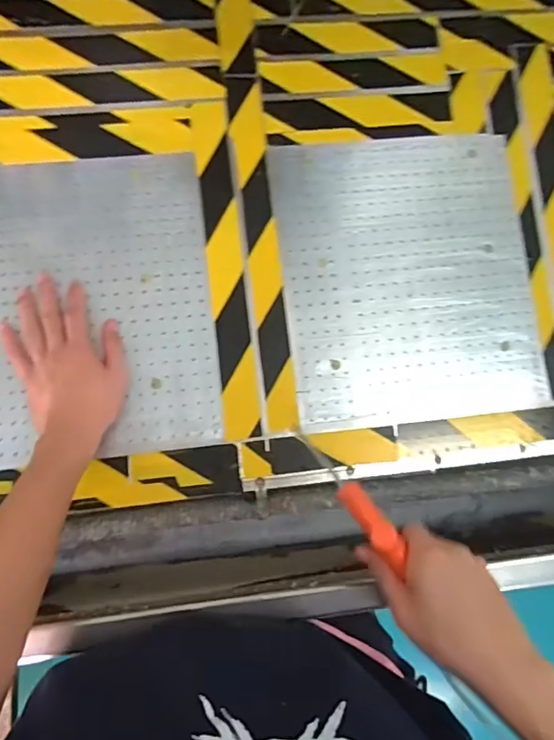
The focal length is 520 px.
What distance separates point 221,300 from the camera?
0.58 m

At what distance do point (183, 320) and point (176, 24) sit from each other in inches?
13.83

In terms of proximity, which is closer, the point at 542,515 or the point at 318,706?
the point at 318,706

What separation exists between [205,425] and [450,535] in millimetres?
439

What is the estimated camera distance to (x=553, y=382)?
0.61 meters

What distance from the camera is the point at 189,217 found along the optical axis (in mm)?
592

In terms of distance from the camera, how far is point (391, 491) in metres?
0.59

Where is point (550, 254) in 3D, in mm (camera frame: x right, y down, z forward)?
(321, -133, 641)

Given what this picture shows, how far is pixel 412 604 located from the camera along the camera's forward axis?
378 mm

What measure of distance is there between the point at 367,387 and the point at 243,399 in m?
0.14

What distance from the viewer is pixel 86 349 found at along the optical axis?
1.722 feet

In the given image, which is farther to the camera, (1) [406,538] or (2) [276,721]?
(1) [406,538]

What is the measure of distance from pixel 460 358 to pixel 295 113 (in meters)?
0.34

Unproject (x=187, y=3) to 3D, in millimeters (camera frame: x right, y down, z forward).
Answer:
(-105, -424, 641)

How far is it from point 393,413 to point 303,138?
0.34 metres

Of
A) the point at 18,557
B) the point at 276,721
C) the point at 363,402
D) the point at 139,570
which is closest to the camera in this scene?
the point at 276,721

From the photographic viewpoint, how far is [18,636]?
0.37 meters

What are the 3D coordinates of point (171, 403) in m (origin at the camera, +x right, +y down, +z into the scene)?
(-0.113, 0.038, 0.557)

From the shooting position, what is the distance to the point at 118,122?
605 millimetres

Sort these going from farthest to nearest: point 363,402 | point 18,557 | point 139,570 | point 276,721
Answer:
point 139,570 > point 363,402 > point 18,557 > point 276,721

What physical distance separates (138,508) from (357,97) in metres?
0.53

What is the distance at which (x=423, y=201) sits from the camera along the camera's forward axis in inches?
24.99

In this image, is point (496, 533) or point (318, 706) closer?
point (318, 706)
